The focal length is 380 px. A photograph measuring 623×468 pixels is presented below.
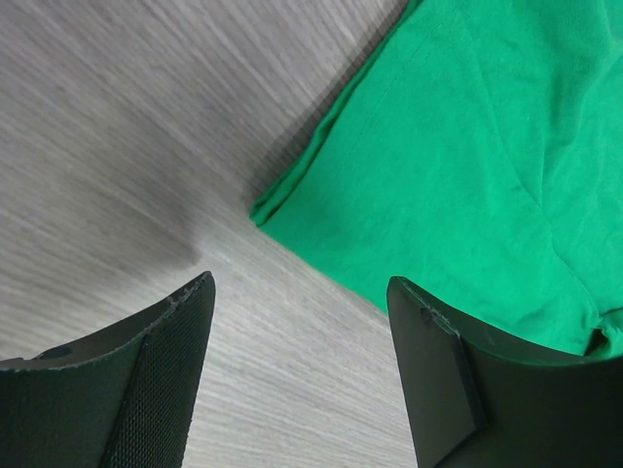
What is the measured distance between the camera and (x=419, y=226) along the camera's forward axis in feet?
0.701

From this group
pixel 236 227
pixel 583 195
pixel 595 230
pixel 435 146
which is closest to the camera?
pixel 236 227

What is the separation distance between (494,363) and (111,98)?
0.427ft

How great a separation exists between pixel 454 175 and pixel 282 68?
0.380 ft

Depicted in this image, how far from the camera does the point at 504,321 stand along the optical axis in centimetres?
29.5

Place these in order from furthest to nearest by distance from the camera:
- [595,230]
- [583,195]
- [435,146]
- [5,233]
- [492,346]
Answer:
1. [595,230]
2. [583,195]
3. [435,146]
4. [5,233]
5. [492,346]

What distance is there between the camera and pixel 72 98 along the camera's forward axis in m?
0.118

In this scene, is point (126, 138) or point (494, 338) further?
point (126, 138)

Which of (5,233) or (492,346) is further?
(5,233)

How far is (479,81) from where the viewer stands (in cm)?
19.5

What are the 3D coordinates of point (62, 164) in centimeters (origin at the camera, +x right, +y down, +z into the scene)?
(-8.1, -2.3, 12.3)

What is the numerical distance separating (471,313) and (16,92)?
0.272 m

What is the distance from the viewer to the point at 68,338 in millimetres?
144

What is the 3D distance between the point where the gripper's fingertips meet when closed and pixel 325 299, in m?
0.055

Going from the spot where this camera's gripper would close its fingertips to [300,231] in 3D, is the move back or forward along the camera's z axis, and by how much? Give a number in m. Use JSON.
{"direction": "forward", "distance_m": 0.027}

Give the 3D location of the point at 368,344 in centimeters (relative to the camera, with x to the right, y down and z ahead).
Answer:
(3.4, 6.6, 23.2)

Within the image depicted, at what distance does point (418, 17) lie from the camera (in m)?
0.164

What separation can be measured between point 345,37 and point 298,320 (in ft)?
0.434

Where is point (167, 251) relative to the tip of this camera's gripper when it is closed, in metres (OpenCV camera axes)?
(-0.054, -0.012, 0.001)

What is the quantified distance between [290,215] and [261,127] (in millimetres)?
40

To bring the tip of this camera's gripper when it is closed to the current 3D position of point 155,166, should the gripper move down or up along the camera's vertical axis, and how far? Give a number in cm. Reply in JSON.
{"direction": "up", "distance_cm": 4.3}

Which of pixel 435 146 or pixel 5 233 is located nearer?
pixel 5 233

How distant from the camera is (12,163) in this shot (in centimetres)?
11.6

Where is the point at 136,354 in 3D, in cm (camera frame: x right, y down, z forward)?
(-3.7, 2.5, 8.0)

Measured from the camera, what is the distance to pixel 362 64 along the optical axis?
0.530 ft

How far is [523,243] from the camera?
27.1cm

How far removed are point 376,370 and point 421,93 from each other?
0.168 m
